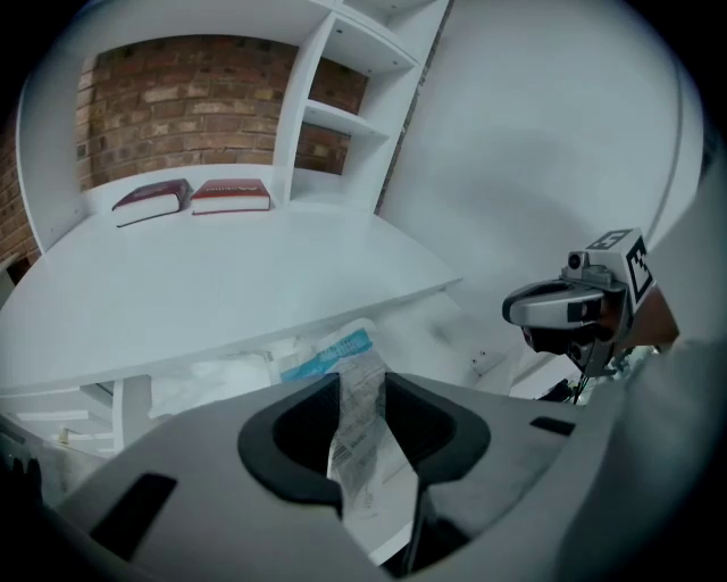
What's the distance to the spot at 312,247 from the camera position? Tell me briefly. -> Approximately 10.6 in.
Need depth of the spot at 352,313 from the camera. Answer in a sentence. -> It's 7.5 in away.
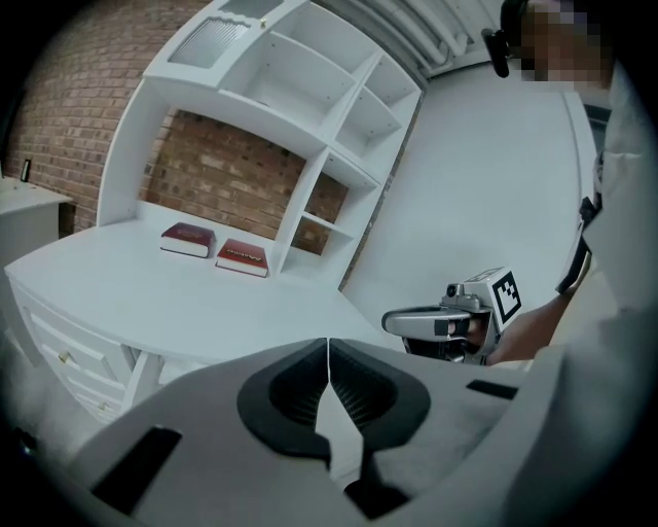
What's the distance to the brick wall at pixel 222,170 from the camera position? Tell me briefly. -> Approximately 22.6 in.
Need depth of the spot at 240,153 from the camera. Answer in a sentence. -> It's 22.8 in away.
